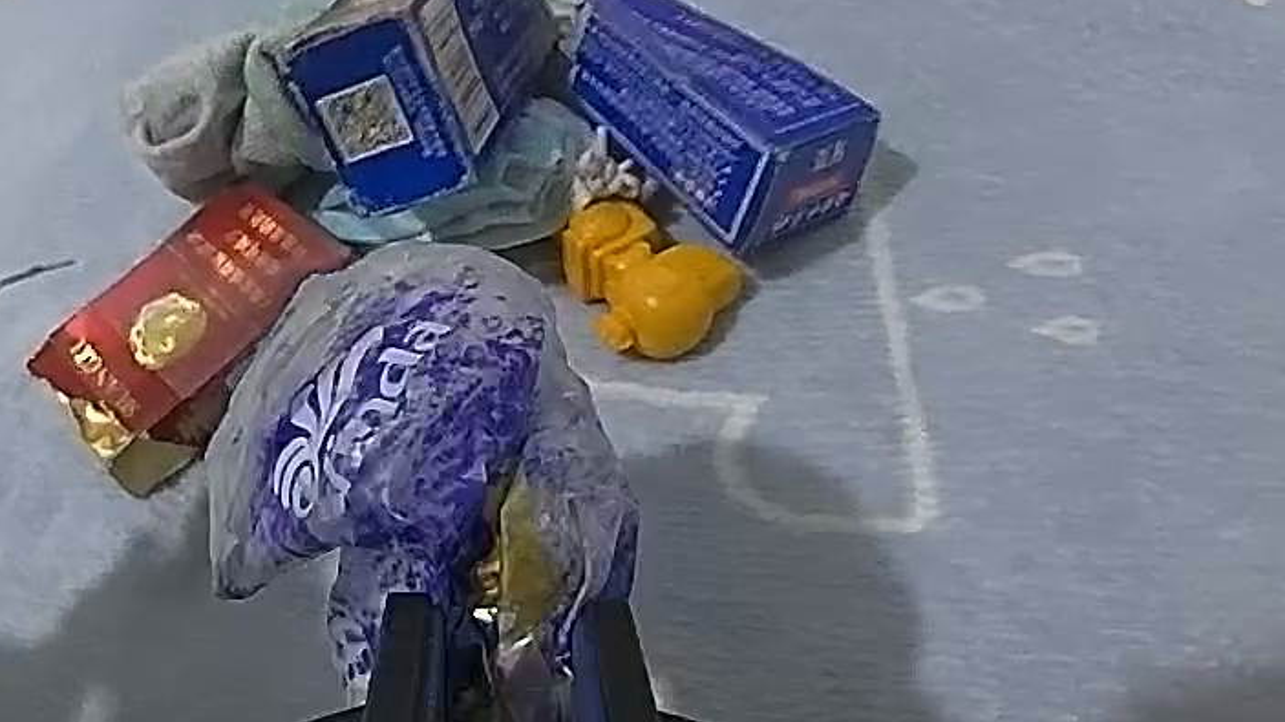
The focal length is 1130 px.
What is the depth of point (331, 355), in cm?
14.0
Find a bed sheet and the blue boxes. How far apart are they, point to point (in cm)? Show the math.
Bed sheet: at (1150, 205), depth ≈ 27.1 cm
Blue boxes: at (721, 132), depth ≈ 26.0 cm
Offset across the image ≈ 12.8 cm
Depth offset = 27.1 - 26.0 = 1.1 cm
Straight-line distance = sqrt(offset across the image^2 + depth offset^2) = sqrt(12.8^2 + 1.1^2) = 12.8 cm
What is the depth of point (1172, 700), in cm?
19.0
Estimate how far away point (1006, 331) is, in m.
0.257
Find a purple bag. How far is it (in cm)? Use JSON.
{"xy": [414, 434], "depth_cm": 12.7}
